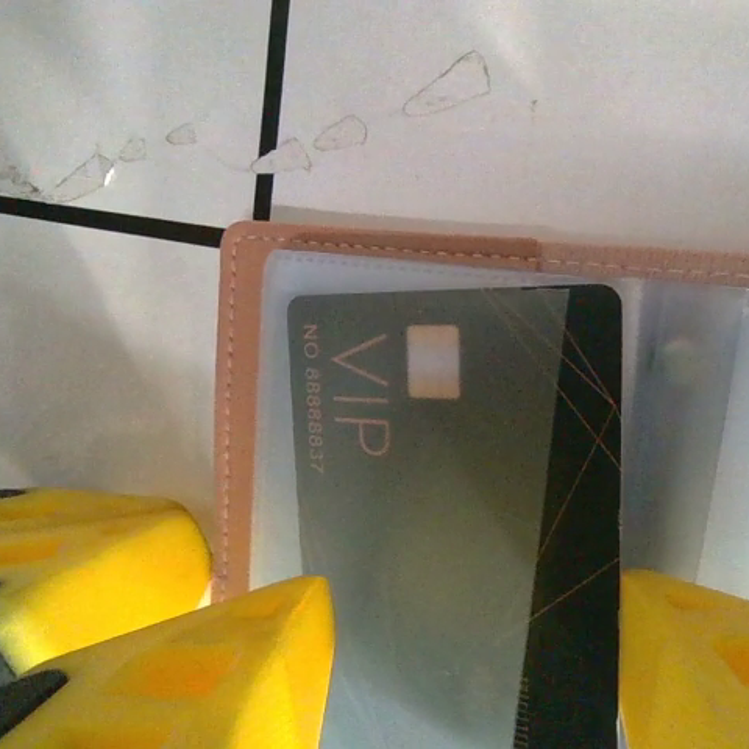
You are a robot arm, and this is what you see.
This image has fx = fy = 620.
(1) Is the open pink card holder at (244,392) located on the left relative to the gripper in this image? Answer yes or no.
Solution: yes
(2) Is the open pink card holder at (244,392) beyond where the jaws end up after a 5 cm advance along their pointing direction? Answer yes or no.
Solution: no
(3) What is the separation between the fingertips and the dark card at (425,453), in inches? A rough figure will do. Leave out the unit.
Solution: 1
